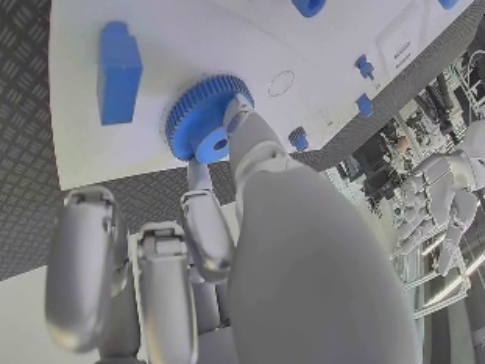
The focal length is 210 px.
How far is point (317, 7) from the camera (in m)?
0.069
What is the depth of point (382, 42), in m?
0.171
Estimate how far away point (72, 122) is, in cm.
7.9
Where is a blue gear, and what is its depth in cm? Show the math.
Pixel: (194, 125)
Edges: (185, 160), (226, 76)
Size in pixels = √((226 - 185)² + (160 - 76)²) = 93 px
Actual size ≈ 5.1 cm
Depth = focal length × actual size / size in pixels = 210 × 5.1 / 93 = 11.5 cm
